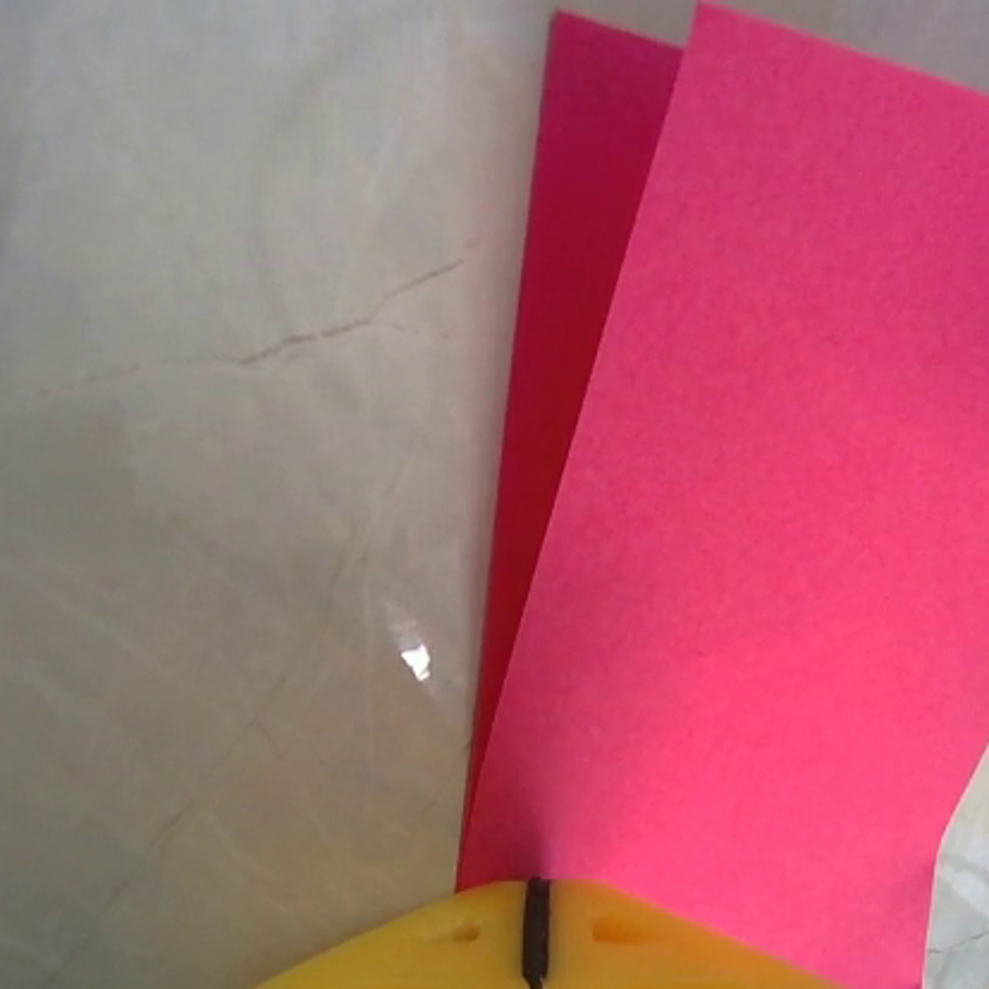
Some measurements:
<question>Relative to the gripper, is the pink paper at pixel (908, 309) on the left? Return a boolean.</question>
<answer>false</answer>
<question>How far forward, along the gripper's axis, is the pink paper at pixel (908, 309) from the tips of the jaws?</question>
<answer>1.0in</answer>
